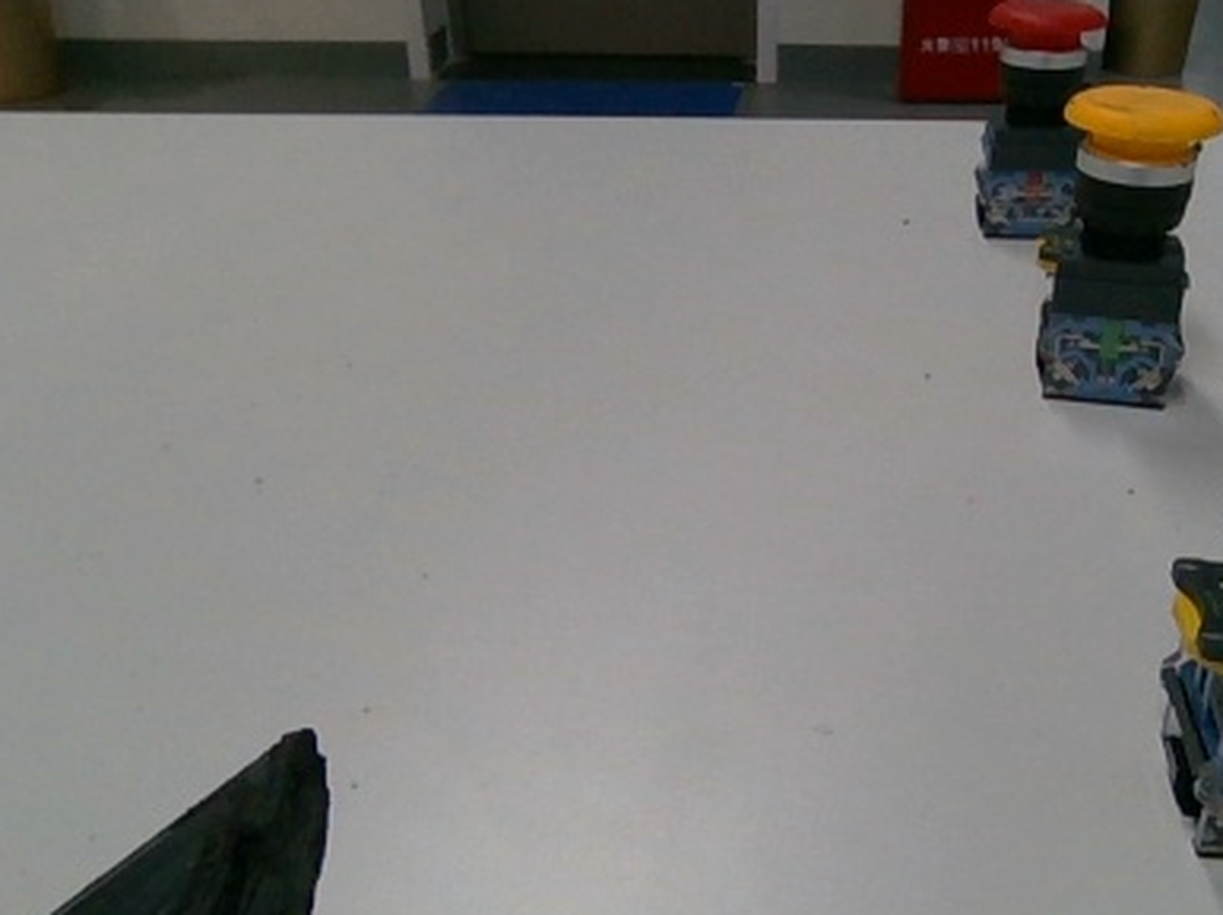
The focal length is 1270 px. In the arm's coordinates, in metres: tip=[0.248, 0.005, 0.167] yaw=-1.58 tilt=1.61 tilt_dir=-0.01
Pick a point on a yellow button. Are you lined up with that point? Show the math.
Yellow button: pixel (1132, 245)
Spot straight below the gripper: below the image
Offset right in the image ≈ 0.090 m
Offset up in the image ≈ 0.233 m
Image right, in the arm's axes = (cos(yaw), sin(yaw)) = (cos(-1.58), sin(-1.58)) = (-0.009, -1.000)
Image up, in the arm's axes = (-sin(yaw), cos(yaw)) = (1.000, -0.009)
Move = offset right × image right + offset up × image up = 0.090 × (-0.009, -1.000) + 0.233 × (1.000, -0.009) = (0.232, -0.092) m
New position = tip + move = (0.248, 0.005) + (0.232, -0.092) = (0.480, -0.087) m
Length of the move = √(0.232² + (-0.092)²) = 0.250 m
Lined up (within 0.02 m)? 0.250 ≥ 0.02, so no
